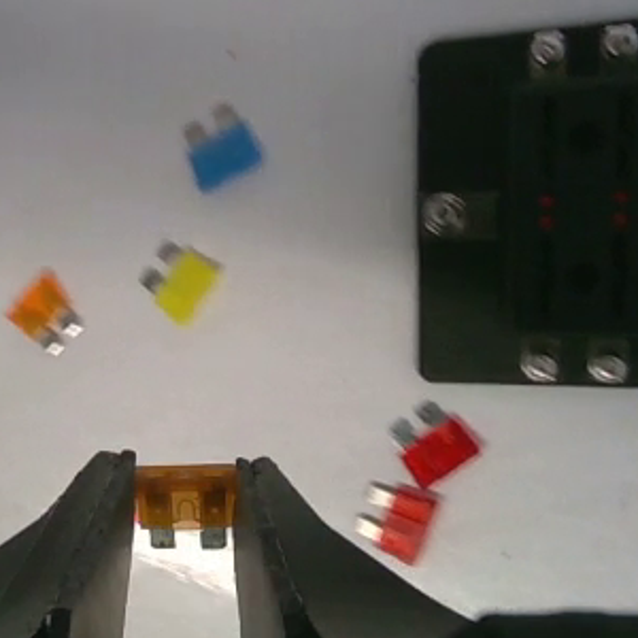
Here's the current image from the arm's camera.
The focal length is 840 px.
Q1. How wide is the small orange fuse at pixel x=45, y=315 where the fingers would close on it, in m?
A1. Just about 0.021 m.

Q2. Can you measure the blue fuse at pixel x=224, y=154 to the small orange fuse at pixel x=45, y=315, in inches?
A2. 3.0 in or so.

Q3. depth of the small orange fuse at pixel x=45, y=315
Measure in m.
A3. 0.260 m, roughly.

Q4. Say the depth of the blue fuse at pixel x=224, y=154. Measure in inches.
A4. Somewhere near 9.0 in.

